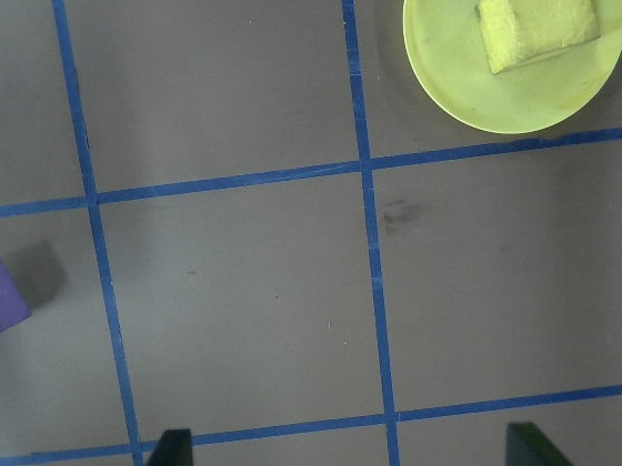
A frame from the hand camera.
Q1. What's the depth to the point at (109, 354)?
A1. 47.2 cm.

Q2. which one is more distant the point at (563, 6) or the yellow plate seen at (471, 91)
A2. The yellow plate seen at (471, 91).

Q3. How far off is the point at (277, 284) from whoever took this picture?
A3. 46.5 cm.

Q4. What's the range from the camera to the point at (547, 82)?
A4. 44.0 cm.

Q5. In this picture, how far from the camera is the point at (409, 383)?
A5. 47.9 cm.

